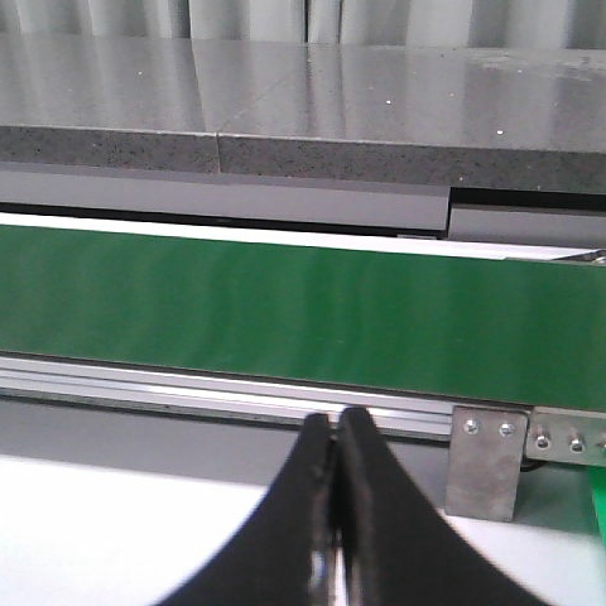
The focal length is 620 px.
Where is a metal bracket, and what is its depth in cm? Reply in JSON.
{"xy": [489, 436], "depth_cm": 29.1}
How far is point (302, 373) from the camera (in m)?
0.306
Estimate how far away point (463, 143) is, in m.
0.561
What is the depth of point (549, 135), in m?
0.584
